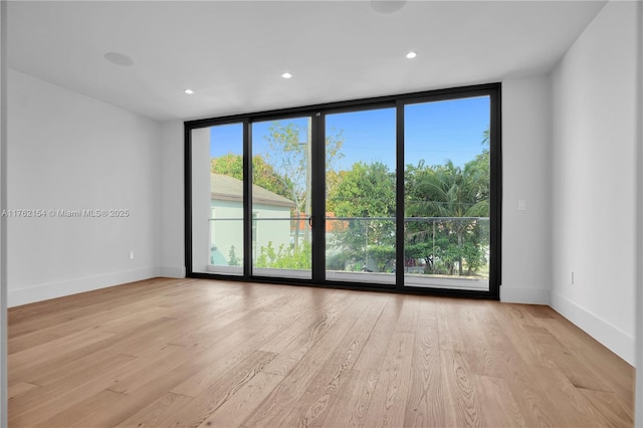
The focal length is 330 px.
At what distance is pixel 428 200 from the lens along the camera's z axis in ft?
13.3

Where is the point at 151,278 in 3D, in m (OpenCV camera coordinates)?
(-2.58, 0.98, 5.01)

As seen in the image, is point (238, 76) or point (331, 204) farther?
point (331, 204)

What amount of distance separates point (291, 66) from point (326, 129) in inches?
49.6

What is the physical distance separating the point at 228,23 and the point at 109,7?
2.70ft

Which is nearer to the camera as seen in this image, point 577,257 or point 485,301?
point 577,257

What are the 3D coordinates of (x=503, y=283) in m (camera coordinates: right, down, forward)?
(2.00, 0.77, 3.63)

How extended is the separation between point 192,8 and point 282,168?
2.57 metres

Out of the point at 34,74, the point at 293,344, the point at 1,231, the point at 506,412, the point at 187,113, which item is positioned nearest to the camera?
the point at 1,231

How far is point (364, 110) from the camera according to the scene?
14.0 ft

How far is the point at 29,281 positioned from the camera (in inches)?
138

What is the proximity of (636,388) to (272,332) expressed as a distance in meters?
2.10

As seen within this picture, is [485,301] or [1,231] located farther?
[485,301]

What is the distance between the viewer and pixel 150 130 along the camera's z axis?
505 centimetres

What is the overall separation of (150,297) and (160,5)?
2925 millimetres

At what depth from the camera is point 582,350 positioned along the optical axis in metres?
2.26

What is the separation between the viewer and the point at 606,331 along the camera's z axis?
2330 millimetres

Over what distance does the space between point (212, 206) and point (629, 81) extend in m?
5.02

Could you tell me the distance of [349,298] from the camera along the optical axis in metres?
3.74

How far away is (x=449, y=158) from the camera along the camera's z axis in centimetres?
401

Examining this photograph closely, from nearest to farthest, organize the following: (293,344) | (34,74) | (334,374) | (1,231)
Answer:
(1,231) < (334,374) < (293,344) < (34,74)

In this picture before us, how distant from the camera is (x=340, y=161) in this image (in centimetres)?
448

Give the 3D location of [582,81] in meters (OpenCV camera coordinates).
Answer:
(2.17, -1.10, 2.75)
